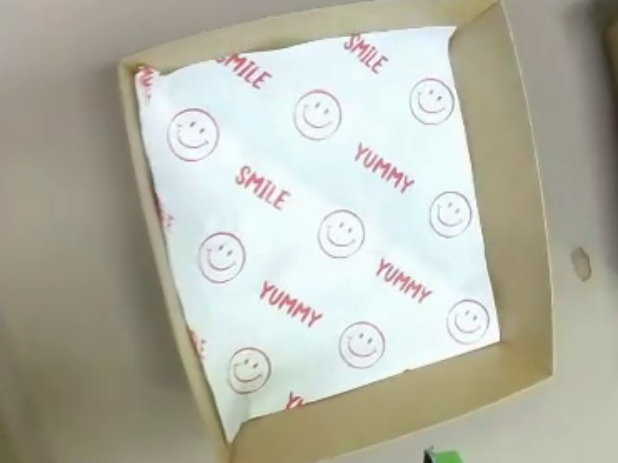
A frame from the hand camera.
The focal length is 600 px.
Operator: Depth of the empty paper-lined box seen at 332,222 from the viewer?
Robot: 0.220 m
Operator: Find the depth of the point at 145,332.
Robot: 0.210 m
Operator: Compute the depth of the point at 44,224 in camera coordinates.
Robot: 0.198 m
